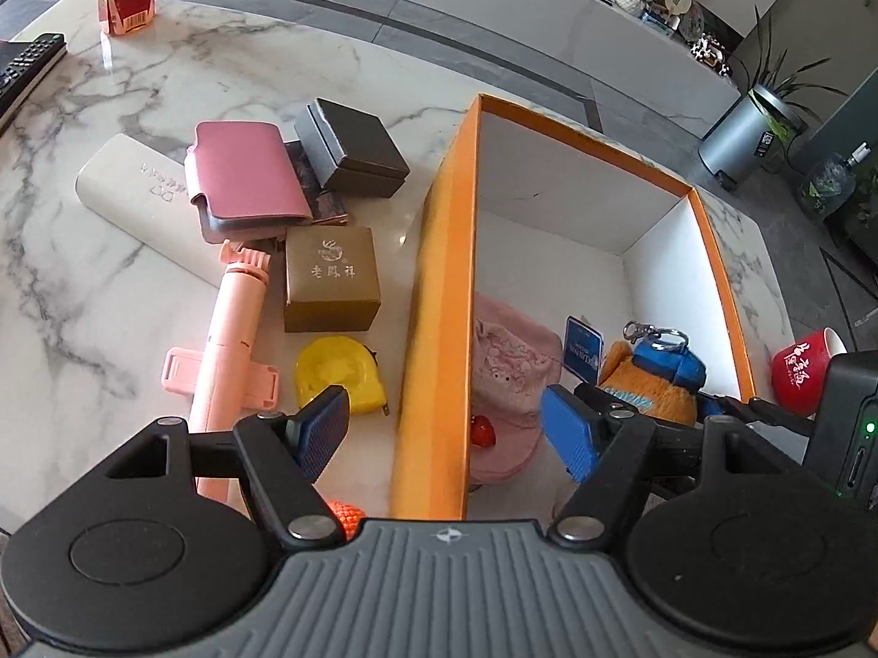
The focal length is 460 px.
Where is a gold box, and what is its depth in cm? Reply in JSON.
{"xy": [332, 278], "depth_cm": 26.6}
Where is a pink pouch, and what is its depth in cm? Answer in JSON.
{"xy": [508, 354], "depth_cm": 28.2}
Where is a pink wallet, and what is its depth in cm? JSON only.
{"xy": [245, 177], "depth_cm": 27.3}
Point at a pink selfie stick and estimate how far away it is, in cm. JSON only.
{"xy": [233, 330], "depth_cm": 23.1}
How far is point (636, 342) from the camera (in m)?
0.259
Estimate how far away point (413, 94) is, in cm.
45.8
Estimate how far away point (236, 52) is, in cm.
40.3
